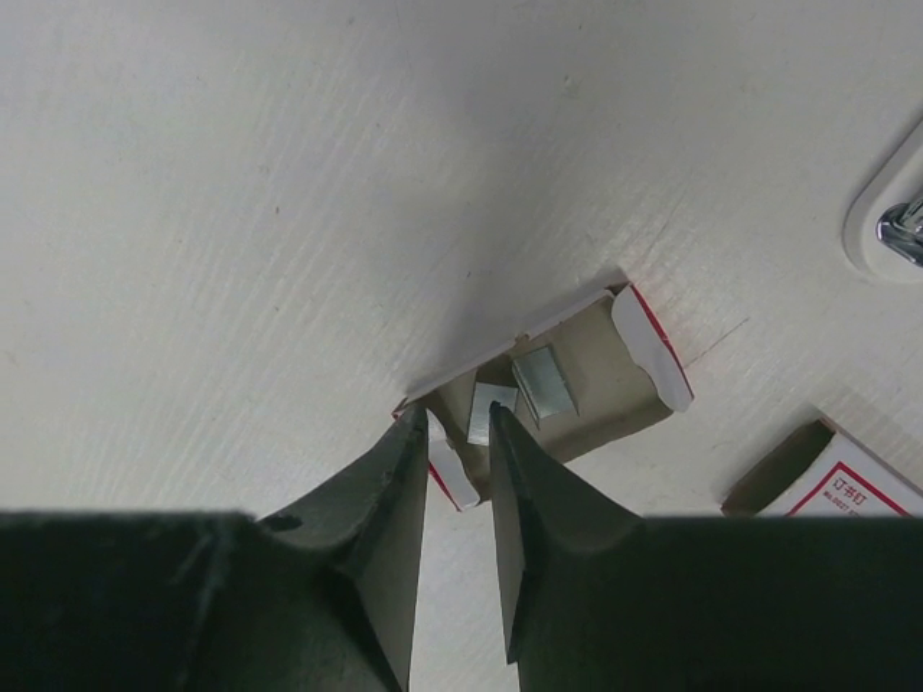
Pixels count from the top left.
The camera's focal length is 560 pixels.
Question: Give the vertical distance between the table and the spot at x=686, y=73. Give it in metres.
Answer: 0.000 m

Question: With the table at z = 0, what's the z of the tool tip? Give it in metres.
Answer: 0.018 m

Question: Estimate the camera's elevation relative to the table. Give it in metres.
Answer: 0.152 m

